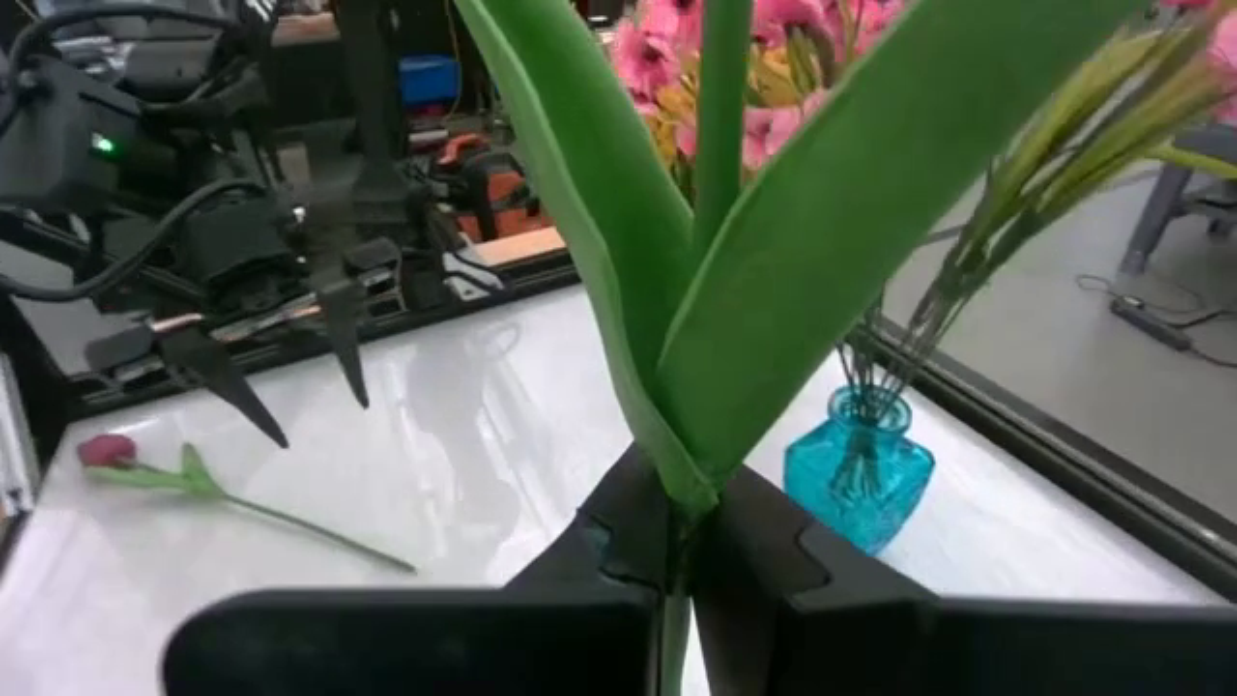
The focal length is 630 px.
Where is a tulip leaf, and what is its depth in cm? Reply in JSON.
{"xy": [938, 97], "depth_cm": 6.7}
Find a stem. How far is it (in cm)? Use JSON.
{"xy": [238, 501], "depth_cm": 48.9}
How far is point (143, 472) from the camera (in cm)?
49.8
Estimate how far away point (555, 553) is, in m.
0.065
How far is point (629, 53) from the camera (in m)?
0.239
